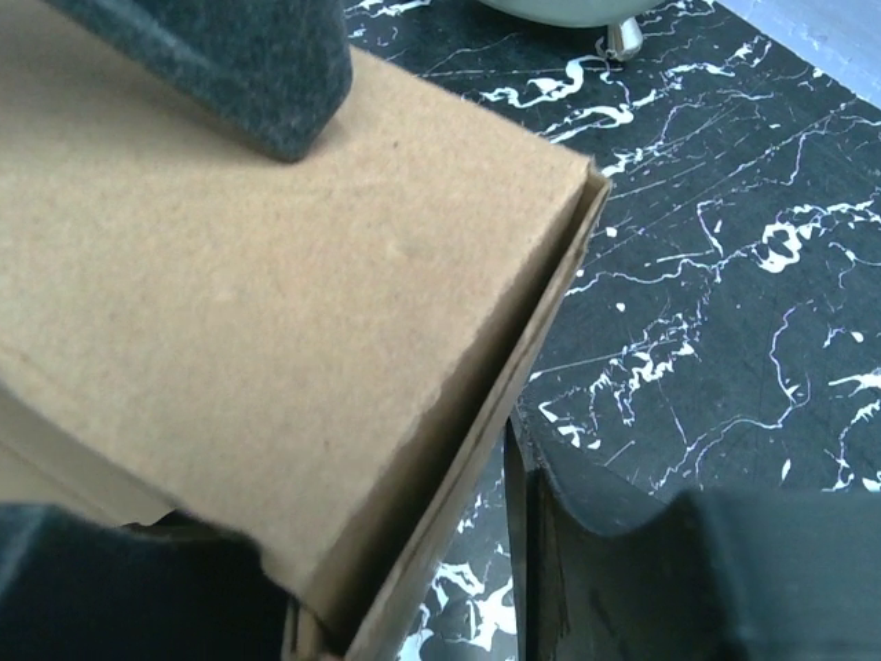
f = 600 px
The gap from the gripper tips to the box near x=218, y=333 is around 92 mm.
